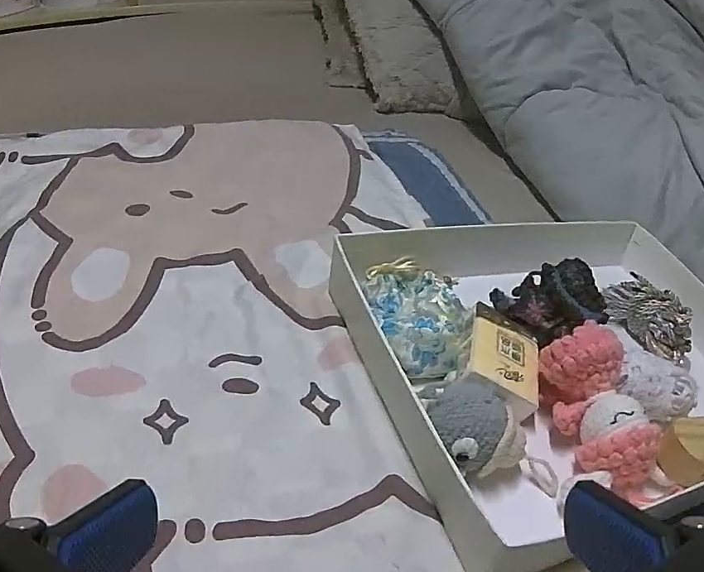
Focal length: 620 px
Of the yellow card box @ (499, 363) and pixel (254, 140), which one is farther from the camera?
pixel (254, 140)

Of the blue-white pouch @ (417, 318) and the pink crochet doll @ (607, 425), which one is farther from the camera?
blue-white pouch

Of the white shallow box @ (363, 310) and pixel (358, 59), which one is farther from the camera?
pixel (358, 59)

Of pixel (532, 432) and pixel (460, 444), which one is farther from the camera?
pixel (532, 432)

Of pixel (658, 201) and the grey crochet fish @ (470, 417), which one is farther from the camera?
pixel (658, 201)

Of pixel (240, 507) and pixel (221, 279), which one is farther from the camera?
pixel (221, 279)

Based on this photo, what's the distance between the pink crochet doll @ (607, 425) and the white shallow box @ (363, 310), in centimetres? Number only.
17.1

